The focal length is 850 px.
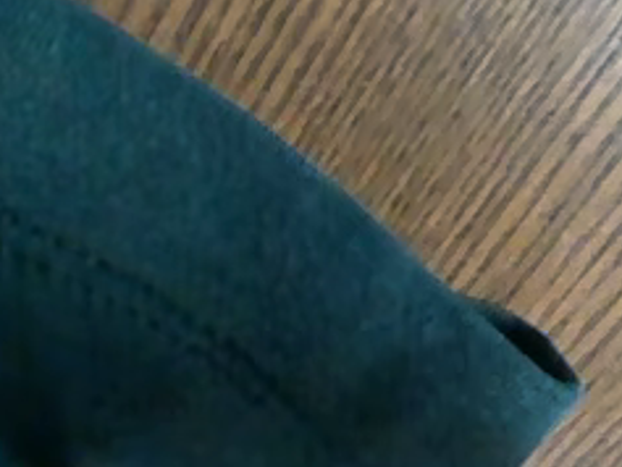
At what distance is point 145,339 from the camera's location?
0.302 feet

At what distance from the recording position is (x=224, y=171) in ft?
0.28

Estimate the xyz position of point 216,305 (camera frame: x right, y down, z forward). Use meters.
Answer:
(-0.010, 0.008, 0.091)

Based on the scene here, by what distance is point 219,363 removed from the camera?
0.306 ft

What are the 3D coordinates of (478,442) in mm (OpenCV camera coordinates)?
(19, 24, 98)

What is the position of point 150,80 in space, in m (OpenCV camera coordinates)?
(-0.016, -0.015, 0.083)

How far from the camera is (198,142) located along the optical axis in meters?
0.09

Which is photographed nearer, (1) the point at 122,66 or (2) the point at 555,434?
(1) the point at 122,66

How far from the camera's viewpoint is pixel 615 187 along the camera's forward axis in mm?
90

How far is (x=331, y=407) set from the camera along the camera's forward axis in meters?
0.10

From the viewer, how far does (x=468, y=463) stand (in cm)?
10.0

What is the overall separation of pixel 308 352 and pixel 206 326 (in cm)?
1.1

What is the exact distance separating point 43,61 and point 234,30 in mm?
19

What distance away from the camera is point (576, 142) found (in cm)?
8.8

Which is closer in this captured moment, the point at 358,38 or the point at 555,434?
the point at 358,38

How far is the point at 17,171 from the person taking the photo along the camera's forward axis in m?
0.09

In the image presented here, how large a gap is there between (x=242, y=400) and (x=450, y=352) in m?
0.02

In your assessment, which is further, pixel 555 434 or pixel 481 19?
pixel 555 434

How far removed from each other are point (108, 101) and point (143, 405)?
0.04 m

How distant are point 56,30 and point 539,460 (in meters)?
0.07

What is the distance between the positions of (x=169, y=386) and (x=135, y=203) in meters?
0.02
